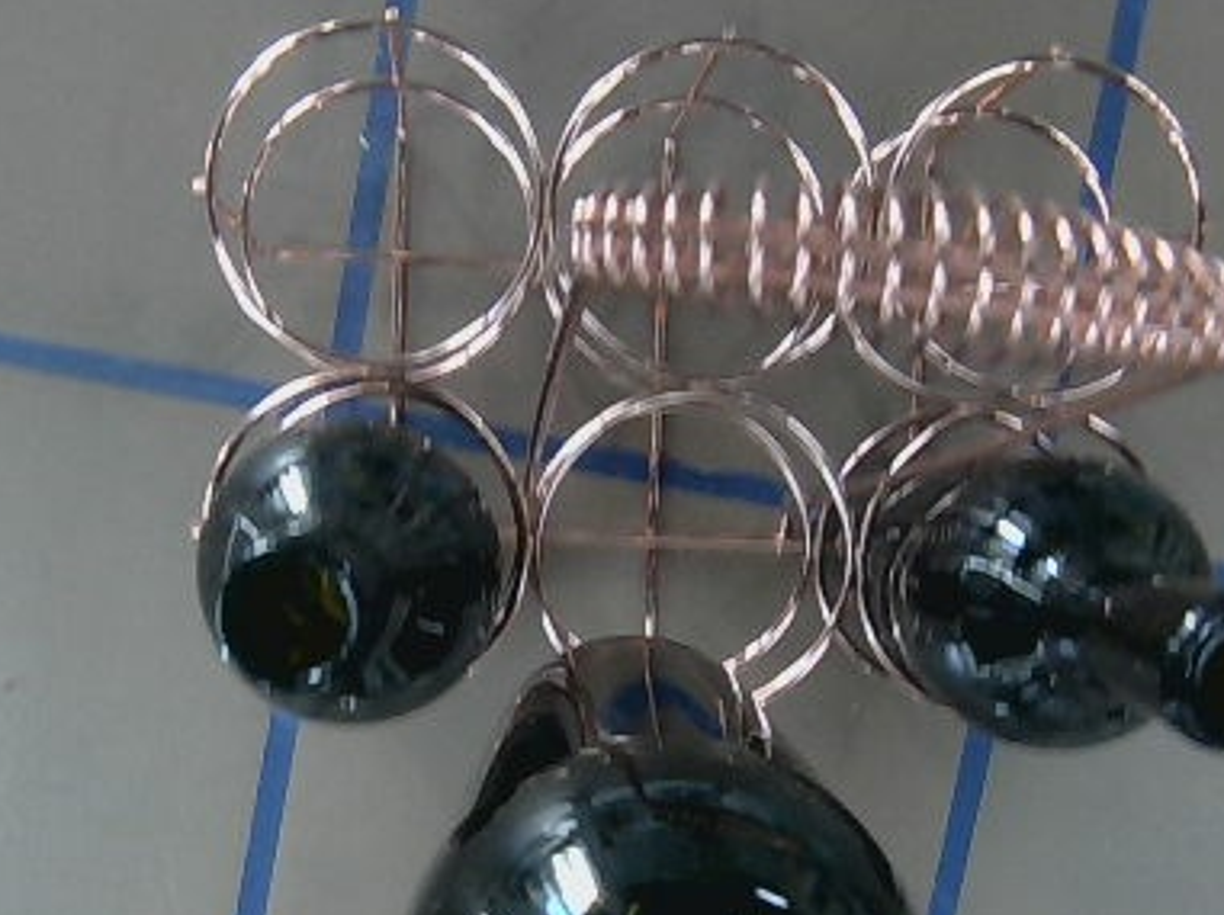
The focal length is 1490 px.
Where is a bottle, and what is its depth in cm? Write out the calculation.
Pixel: (1039, 589)
Endpoints: (1091, 743), (1096, 461)
Size in the image = √((1096 - 1091)² + (743 - 461)²) = 282 px
Actual size ≈ 6.6 cm
Distance = focal length × actual size / size in the image = 1490 × 6.6 / 282 = 34.9 cm
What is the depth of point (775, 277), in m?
0.184
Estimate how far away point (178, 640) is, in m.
0.498
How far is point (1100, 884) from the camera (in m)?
0.521
